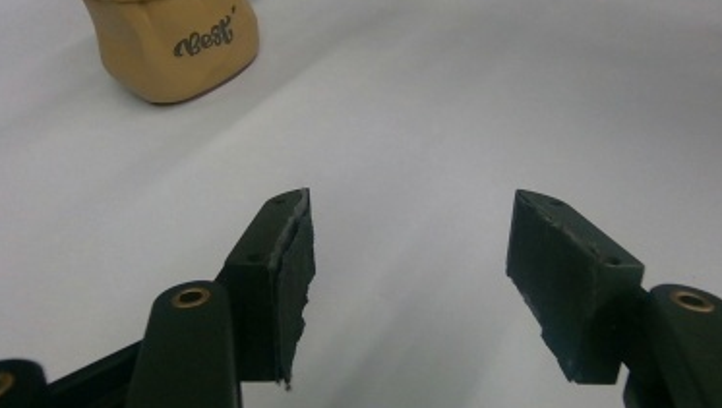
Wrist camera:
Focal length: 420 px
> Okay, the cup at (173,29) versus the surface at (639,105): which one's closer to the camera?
The nearer one is the cup at (173,29).
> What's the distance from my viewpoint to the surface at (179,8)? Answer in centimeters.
That's 19.8 centimeters.
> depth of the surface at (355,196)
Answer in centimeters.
Its depth is about 20.4 centimeters.
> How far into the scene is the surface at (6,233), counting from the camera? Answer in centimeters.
Roughly 19.5 centimeters from the viewpoint.
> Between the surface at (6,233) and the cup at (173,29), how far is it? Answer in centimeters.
Close to 12.0 centimeters.
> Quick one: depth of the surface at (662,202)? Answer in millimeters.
Looks like 202 millimeters.
